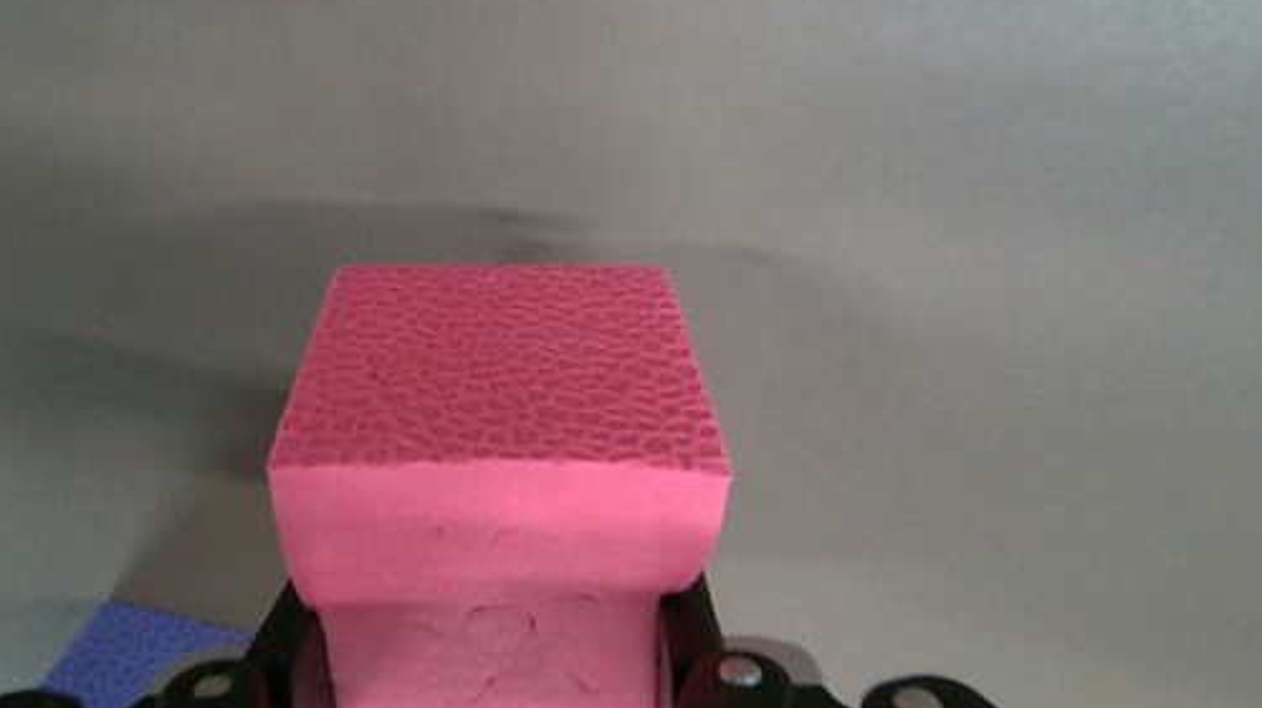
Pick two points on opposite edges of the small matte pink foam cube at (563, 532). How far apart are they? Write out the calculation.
Actual size ≈ 5.6 cm
Edge pixels: (281, 532), (716, 532)
Size in pixels = 716 − 281 = 435 px
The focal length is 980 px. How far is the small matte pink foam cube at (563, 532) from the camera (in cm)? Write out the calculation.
Distance from the camera = focal length × actual size / size in pixels = 980 × 5.6 / 435 = 12.6 cm
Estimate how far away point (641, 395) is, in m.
0.138
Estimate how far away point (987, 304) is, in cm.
22.5
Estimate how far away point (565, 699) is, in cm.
13.6
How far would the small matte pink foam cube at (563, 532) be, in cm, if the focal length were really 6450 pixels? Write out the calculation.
Distance from the camera = focal length × actual size / size in pixels = 6450 × 5.6 / 435 = 83.0 cm
